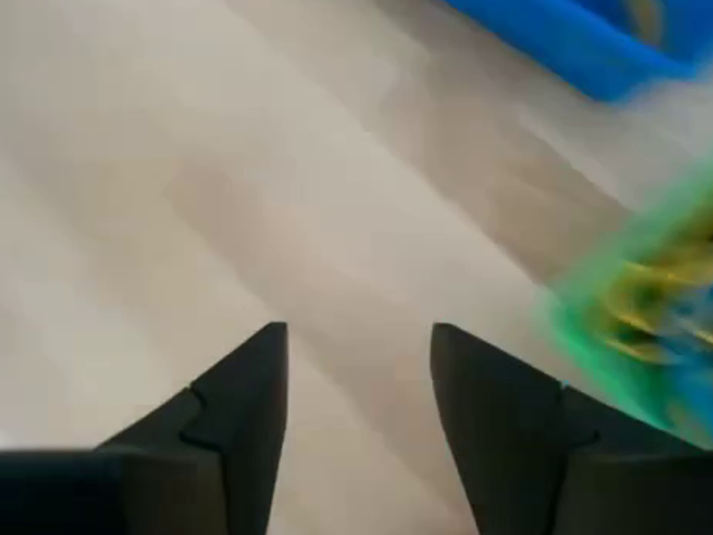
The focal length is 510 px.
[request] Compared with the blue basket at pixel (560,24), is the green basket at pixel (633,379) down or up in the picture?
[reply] Down.
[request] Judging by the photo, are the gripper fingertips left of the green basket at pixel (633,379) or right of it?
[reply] Left.
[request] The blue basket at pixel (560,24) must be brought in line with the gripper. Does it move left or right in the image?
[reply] Left.
